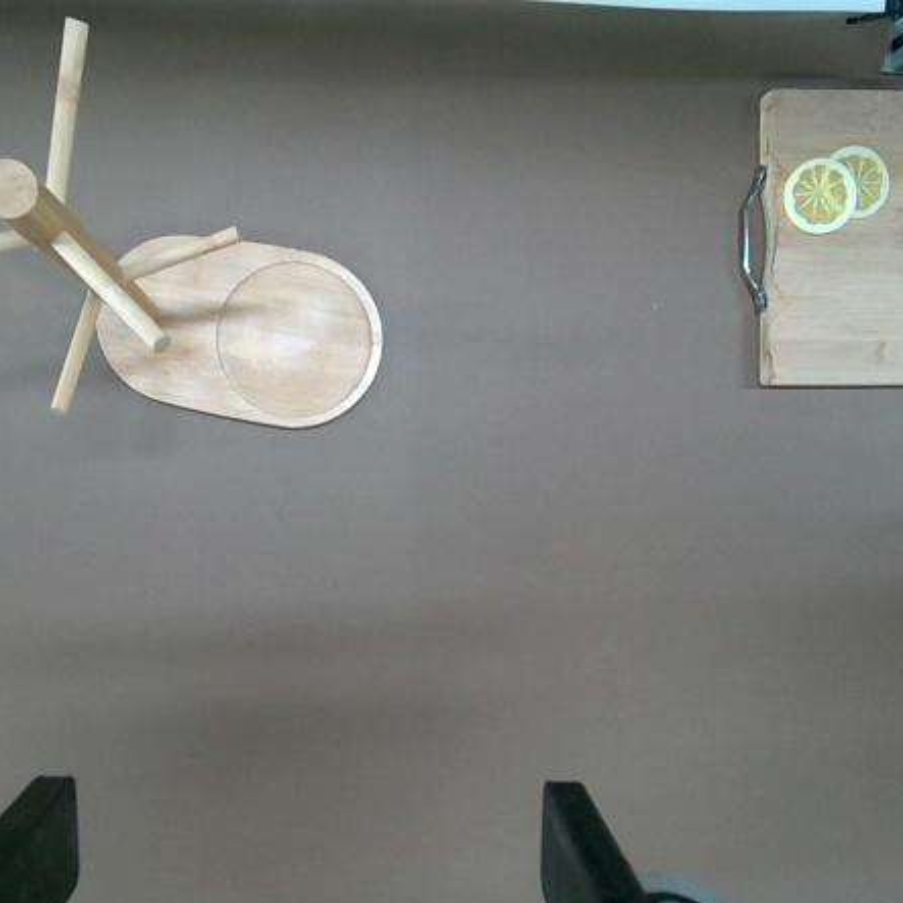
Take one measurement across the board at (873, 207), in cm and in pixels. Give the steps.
Real span: about 24.1 cm
Endpoints: (873, 90), (873, 386)
Span in the image = 386 - 90 = 296 px
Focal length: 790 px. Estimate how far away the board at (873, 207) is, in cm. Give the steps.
Depth = focal length * real span / span in the image = 790 * 24.1 / 296 = 64.3 cm
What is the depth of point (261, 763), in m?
0.64
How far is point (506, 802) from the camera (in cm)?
65.6
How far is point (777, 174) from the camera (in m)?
0.64
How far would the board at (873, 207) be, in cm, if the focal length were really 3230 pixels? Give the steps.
Depth = focal length * real span / span in the image = 3230 * 24.1 / 296 = 263.0 cm
